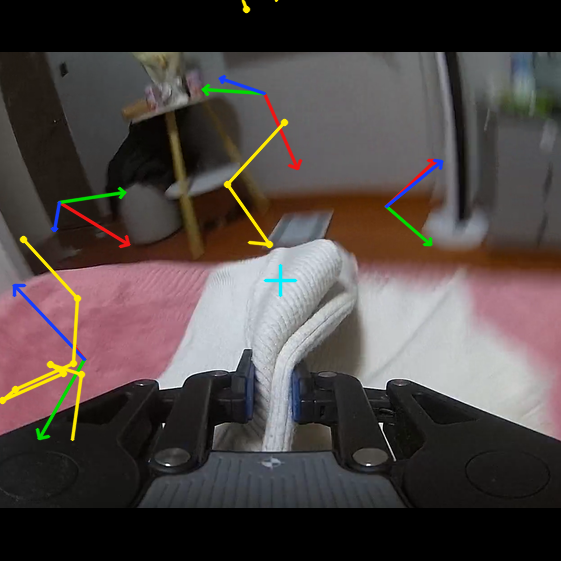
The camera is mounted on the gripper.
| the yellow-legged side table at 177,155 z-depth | 143 cm |
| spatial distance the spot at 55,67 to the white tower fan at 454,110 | 253 cm |
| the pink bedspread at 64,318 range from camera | 38 cm |
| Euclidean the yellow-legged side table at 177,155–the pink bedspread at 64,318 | 124 cm |
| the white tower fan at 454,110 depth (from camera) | 102 cm |
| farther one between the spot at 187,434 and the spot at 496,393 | The spot at 496,393 |
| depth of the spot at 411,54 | 117 cm |
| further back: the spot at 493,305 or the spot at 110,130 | The spot at 110,130 |
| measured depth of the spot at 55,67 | 165 cm |
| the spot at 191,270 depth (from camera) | 40 cm |
